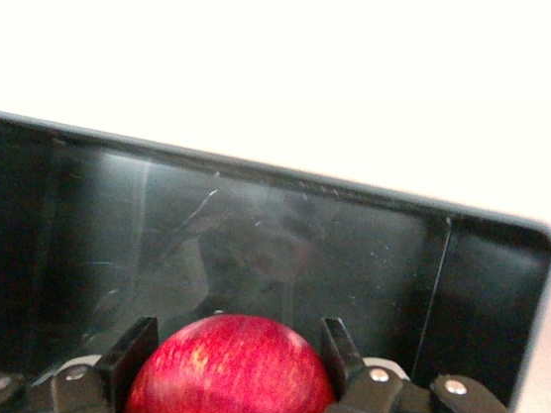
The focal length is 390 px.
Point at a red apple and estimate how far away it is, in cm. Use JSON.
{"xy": [232, 373], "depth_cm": 10.5}
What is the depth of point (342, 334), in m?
0.138
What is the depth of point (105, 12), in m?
0.280
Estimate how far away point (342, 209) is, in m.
0.274
